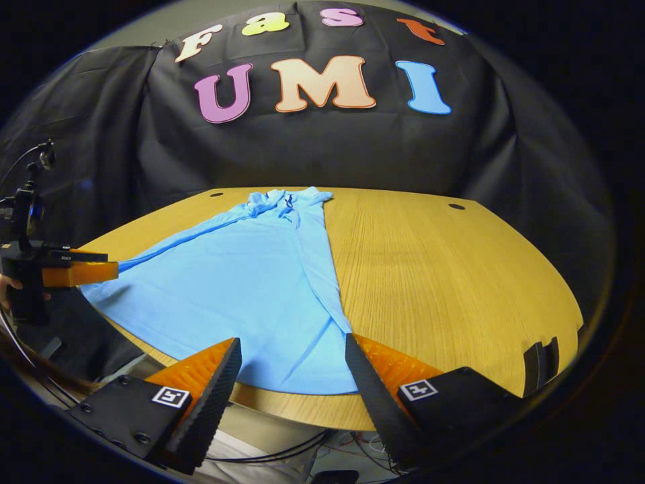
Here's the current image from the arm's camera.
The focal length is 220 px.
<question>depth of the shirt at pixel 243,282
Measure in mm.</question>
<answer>It's roughly 246 millimetres from the lens.</answer>
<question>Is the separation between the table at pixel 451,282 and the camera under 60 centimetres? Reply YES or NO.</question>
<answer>YES</answer>
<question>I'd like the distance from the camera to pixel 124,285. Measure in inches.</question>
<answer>I'd say 8.1 inches.</answer>
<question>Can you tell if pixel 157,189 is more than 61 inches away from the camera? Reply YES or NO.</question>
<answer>NO</answer>
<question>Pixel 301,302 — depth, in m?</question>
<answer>Looks like 0.217 metres.</answer>
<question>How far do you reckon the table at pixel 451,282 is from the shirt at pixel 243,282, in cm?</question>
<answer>Somewhere around 27.2 centimetres.</answer>
